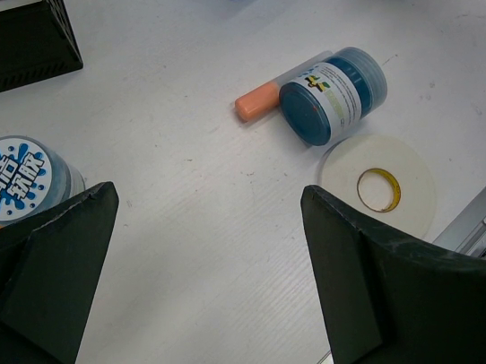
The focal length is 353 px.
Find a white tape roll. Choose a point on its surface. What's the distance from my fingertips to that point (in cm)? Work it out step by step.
Where the fingertips would meet: pixel (207, 192), depth ≈ 14.9 cm
White tape roll: pixel (406, 176), depth ≈ 32.9 cm
Forward = object depth - fingertip depth = 32.9 - 14.9 = 18.0 cm
Right of the fingertips ≈ 18.1 cm
Down from the fingertips ≈ 0.6 cm
Total distance = √(forward² + right² + down²) = √(18.0² + 18.1² + 0.6²) = 25.5 cm
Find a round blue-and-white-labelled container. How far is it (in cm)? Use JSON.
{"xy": [7, 180], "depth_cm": 24.0}
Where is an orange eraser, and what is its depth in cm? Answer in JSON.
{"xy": [256, 102], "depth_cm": 32.8}
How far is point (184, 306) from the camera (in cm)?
29.1
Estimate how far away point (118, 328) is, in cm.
28.3
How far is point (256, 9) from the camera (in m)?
0.378
